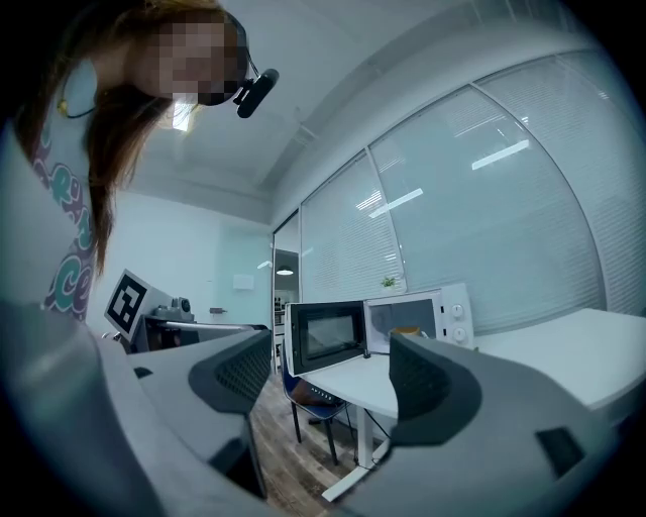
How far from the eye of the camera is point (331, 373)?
1.442 ft

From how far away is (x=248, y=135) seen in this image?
1.817 m

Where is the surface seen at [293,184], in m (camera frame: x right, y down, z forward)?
(-0.497, -1.136, 2.177)

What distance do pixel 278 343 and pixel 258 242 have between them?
160.4 cm

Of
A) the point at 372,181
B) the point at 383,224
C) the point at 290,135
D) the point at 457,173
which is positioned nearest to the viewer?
the point at 457,173

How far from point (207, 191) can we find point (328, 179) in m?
2.037

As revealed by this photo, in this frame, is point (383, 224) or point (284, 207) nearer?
point (383, 224)

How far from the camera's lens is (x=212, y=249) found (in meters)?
1.861

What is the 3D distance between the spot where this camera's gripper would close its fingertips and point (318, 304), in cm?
44.1

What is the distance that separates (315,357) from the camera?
46.7 centimetres

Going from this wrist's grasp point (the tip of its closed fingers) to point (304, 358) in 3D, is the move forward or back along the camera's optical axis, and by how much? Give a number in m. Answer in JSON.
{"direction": "forward", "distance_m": 0.336}

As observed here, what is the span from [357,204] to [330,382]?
3.888 ft

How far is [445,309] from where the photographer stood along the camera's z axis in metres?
0.402

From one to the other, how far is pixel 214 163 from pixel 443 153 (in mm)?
3203

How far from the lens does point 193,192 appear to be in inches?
73.18

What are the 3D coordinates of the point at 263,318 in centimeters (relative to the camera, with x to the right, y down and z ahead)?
(-89.4, 87.4, 203.8)

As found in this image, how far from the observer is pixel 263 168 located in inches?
92.09

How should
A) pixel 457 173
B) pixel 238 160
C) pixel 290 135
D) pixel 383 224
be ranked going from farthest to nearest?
pixel 238 160
pixel 290 135
pixel 383 224
pixel 457 173

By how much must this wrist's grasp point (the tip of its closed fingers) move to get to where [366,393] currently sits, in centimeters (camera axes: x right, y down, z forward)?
(10.9, 28.1, 19.1)

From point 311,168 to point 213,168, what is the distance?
75.56 inches

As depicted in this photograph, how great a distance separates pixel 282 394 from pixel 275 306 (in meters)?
1.202

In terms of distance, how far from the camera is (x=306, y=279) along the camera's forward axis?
1577 mm

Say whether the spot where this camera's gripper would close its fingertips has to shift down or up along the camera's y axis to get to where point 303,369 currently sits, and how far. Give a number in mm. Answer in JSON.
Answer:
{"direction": "down", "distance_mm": 305}

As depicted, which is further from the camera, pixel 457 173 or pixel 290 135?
pixel 290 135

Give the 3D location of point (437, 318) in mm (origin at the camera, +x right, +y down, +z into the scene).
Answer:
(386, 208, 437)

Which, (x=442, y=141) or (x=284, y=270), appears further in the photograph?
(x=284, y=270)

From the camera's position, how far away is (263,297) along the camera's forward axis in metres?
2.136
